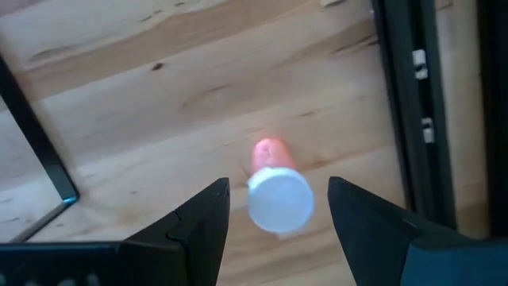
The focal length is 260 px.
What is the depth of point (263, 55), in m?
0.148
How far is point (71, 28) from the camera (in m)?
0.140
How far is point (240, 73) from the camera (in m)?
0.150
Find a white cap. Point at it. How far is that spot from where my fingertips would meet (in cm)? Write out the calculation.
Where the fingertips would meet: at (283, 187), depth ≈ 10.9 cm
White cap: at (281, 195), depth ≈ 10.1 cm
Forward = object depth - fingertip depth = 10.1 - 10.9 = -0.8 cm
Right of the fingertips ≈ -0.2 cm
Down from the fingertips ≈ 0.2 cm
Total distance = √(forward² + right² + down²) = √((-0.8)² + (-0.2)² + 0.2²) = 0.8 cm
